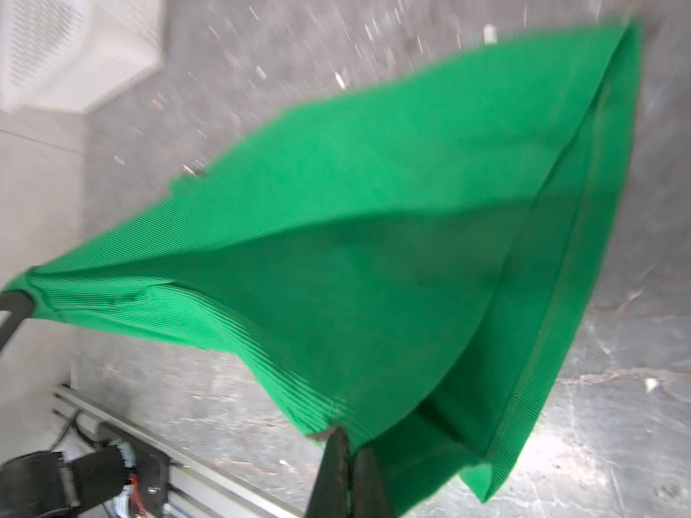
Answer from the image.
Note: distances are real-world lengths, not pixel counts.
line length the spot at pixel (287, 125) to the spot at pixel (634, 317): 30.6 cm
depth to the spot at pixel (381, 187): 25.3 cm
deeper object, the spot at pixel (185, 426) vs the spot at pixel (158, 177): the spot at pixel (158, 177)
nearer of the spot at pixel (672, 121) and the spot at pixel (287, 125): the spot at pixel (672, 121)
the spot at pixel (242, 9) farther than the spot at pixel (634, 317) by: 20.3 cm
